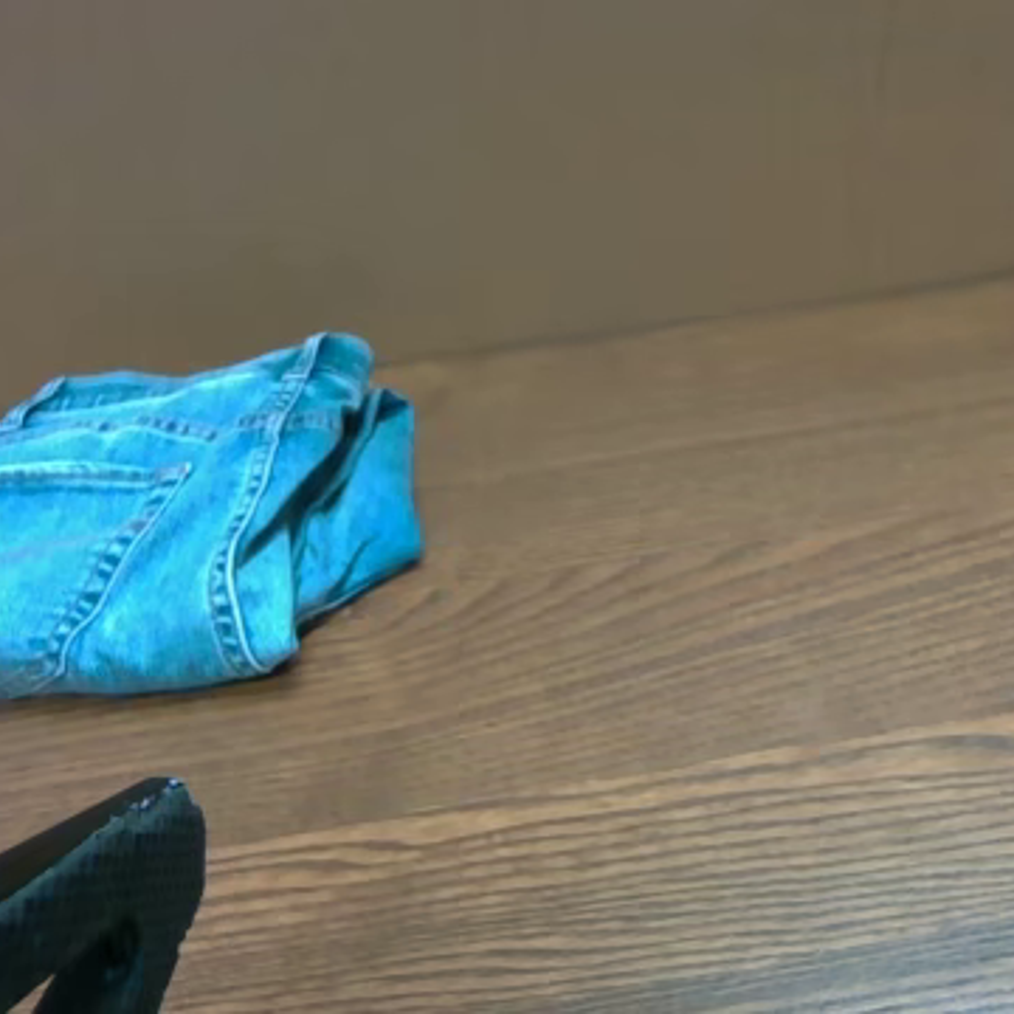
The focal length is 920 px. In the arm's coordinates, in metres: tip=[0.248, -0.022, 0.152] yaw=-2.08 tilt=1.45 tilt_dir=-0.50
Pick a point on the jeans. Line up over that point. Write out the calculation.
Jeans: at (91, 559)
Going straight down, the gripper lands: below the picture
Gap right in the picture ≈ -0.237 m
Gap up in the picture ≈ 0.239 m
Picture right, in the arm's axes = (cos(yaw), sin(yaw)) = (cos(-2.08), sin(-2.08)) = (-0.487, -0.873)
Picture up, in the arm's axes = (-sin(yaw), cos(yaw)) = (0.873, -0.487)
Move = gap right · picture right + gap up · picture up = -0.237 · (-0.487, -0.873) + 0.239 · (0.873, -0.487) = (0.324, 0.091) m
Target = tip + move = (0.248, -0.022) + (0.324, 0.091) = (0.572, 0.069) m
Length of the move = √(0.324² + 0.091²) = 0.337 m
Lined up before the move (within 0.02 m)? 0.337 ≥ 0.02, so no
